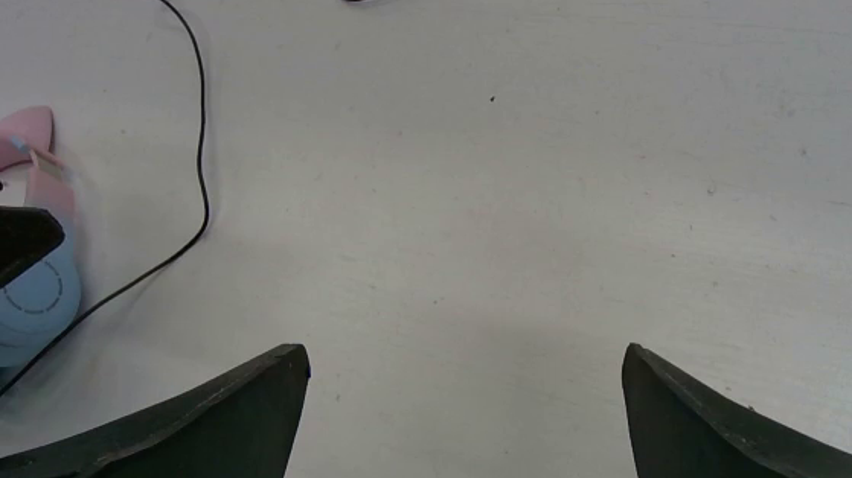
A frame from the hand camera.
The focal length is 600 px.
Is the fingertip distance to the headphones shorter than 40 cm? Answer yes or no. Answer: Yes
